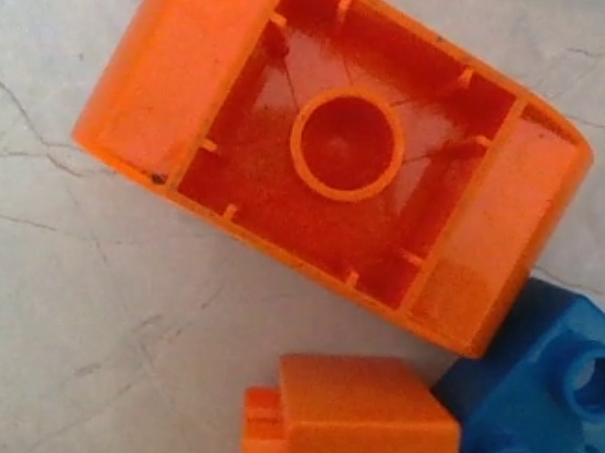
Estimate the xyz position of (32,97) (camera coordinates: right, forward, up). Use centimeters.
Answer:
(-3.7, 10.5, 1.8)

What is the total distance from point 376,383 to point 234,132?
0.119 ft

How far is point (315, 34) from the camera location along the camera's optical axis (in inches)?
3.51

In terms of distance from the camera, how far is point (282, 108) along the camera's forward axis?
0.293ft

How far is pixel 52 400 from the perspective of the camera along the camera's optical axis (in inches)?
4.23

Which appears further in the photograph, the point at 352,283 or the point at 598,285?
the point at 598,285

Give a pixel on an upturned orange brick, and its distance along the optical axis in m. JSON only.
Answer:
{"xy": [337, 159], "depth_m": 0.089}

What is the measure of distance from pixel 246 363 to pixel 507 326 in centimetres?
3.8

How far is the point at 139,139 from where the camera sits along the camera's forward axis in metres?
0.09

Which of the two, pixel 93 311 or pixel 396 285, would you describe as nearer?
pixel 396 285

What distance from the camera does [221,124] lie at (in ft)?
0.28

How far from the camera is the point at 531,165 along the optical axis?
0.285ft

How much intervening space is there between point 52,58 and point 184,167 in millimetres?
34

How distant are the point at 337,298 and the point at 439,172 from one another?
0.03 m

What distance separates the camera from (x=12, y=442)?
0.11 meters

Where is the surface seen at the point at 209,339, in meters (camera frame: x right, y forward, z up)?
(-0.013, 0.107, -0.017)

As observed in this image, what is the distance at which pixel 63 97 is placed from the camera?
0.10 meters

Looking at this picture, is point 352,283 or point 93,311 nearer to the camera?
point 352,283
